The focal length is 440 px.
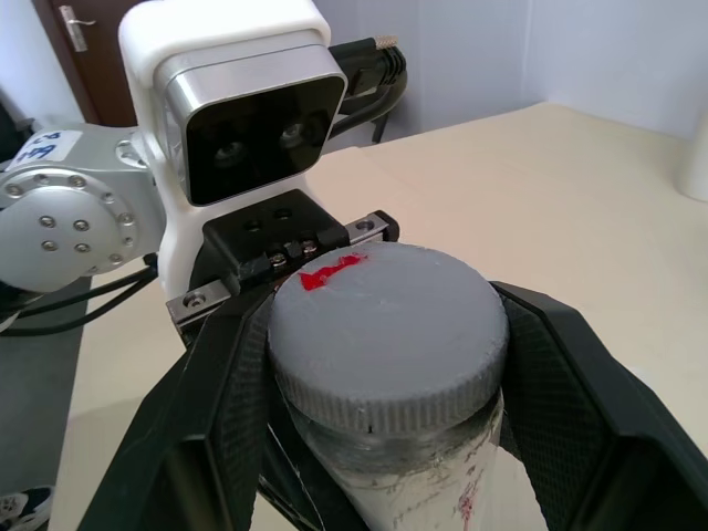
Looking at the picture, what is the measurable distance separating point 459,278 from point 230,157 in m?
0.060

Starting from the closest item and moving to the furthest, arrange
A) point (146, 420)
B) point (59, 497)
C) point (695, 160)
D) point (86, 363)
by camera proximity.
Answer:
point (146, 420), point (59, 497), point (86, 363), point (695, 160)

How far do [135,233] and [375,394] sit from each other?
0.153 m

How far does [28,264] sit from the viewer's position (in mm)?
175

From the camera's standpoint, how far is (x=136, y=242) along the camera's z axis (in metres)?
0.188

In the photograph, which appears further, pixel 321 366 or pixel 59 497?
pixel 59 497

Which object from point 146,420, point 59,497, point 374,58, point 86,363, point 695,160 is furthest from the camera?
point 695,160

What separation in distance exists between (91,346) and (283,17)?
35.0cm

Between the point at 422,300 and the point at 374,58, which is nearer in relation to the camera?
the point at 422,300

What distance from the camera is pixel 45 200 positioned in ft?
0.541

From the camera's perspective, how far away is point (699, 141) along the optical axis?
18.84 inches

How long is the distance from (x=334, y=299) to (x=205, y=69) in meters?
0.053

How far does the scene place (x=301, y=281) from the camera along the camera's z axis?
3.80 inches

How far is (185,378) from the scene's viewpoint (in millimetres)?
64

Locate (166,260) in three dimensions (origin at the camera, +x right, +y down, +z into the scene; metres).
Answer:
(-0.058, -0.001, 0.137)

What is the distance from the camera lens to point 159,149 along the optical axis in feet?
0.376

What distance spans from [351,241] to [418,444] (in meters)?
0.069

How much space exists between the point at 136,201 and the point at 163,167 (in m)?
0.067

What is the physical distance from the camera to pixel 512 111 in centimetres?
90.3

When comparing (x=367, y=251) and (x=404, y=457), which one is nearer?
(x=404, y=457)

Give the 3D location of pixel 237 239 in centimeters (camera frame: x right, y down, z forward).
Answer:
(-3.2, -0.7, 12.5)

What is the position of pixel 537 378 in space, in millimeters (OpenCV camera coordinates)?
(32, 20, 74)

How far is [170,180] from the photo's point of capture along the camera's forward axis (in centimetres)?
12.3
